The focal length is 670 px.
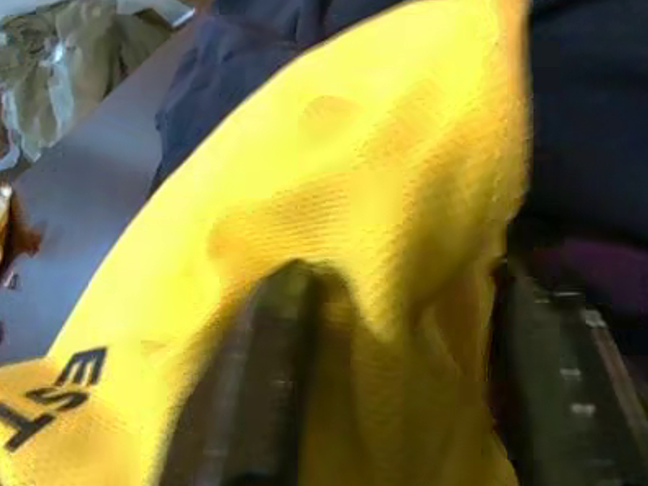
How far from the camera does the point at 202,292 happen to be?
117mm

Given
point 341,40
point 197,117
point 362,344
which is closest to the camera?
point 362,344

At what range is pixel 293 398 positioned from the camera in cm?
7.9

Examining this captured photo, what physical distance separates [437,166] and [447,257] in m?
0.01

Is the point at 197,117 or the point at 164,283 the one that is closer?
the point at 164,283

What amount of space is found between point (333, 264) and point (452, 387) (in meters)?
0.03

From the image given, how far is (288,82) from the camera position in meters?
0.14

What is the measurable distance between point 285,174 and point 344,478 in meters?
0.05

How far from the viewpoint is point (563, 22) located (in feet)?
0.49

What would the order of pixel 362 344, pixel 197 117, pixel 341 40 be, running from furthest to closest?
pixel 197 117 > pixel 341 40 > pixel 362 344

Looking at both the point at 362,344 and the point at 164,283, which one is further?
the point at 164,283

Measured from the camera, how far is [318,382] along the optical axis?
0.09 metres

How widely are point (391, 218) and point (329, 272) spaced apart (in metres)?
0.01

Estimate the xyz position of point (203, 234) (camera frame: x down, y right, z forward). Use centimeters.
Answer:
(-0.2, -2.2, 12.5)

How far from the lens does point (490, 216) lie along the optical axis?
9.5cm

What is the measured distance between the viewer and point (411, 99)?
100 mm

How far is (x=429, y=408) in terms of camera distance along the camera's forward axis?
9.6 cm

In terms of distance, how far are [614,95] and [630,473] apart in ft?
0.33

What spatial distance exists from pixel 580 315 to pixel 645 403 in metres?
0.01

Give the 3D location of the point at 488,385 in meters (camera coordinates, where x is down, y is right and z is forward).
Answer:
(0.021, 0.024, 0.098)

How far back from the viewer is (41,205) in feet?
1.84

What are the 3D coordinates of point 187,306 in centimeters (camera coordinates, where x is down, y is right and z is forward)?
(1.1, -2.4, 11.9)
